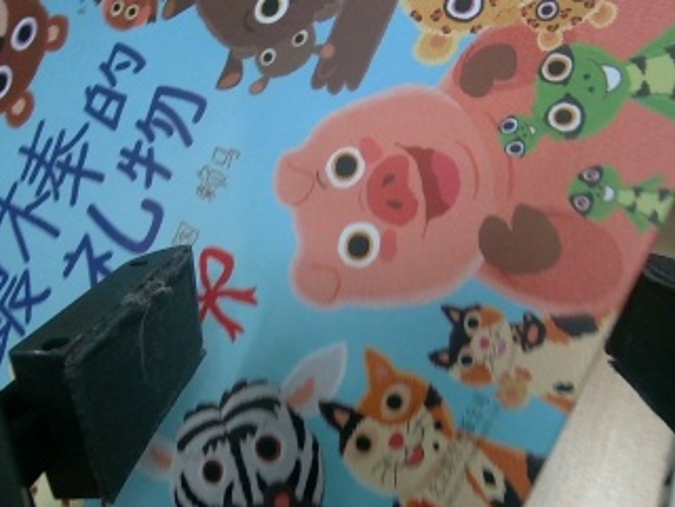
Camera distance of the cover at pixel x=389, y=191?

~3.7in

Quick check: how far is the cover at pixel x=389, y=191 from point x=176, y=345?

~2.0in

What distance separates point x=420, y=332 from point x=382, y=368?

~0.4in

Report the depth value at point x=176, y=345.

~3.3in

